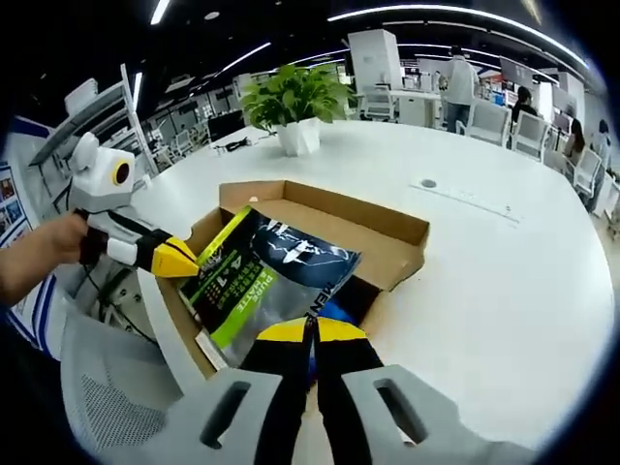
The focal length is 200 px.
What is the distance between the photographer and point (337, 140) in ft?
2.474

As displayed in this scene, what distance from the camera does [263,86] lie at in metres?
0.524

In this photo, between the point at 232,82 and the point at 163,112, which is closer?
the point at 163,112

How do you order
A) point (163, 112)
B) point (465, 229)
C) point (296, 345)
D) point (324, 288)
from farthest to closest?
point (163, 112) → point (465, 229) → point (324, 288) → point (296, 345)

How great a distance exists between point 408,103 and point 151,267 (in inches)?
127.36

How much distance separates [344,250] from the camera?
149mm

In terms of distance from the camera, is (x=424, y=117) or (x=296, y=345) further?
(x=424, y=117)

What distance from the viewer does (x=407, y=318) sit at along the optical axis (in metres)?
0.213

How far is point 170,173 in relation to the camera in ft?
3.557

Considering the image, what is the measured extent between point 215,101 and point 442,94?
647.3 centimetres

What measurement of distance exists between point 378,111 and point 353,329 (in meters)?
3.369

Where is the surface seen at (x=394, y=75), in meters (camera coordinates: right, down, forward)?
(2.166, -3.992, 3.832)

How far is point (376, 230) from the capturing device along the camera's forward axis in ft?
1.023

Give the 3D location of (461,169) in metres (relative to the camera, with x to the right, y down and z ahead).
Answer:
(0.428, -0.172, 0.447)

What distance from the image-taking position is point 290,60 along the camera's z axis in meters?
4.841

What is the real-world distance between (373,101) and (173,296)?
3.425 meters

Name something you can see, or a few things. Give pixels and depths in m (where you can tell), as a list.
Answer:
- open cardboard shoe box [387,257]: 0.222 m
- grey mesh chair [107,407]
- potted plant [291,102]: 0.492 m
- blue EDI tissue pack [334,312]
- white table [505,291]

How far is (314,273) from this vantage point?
0.474ft
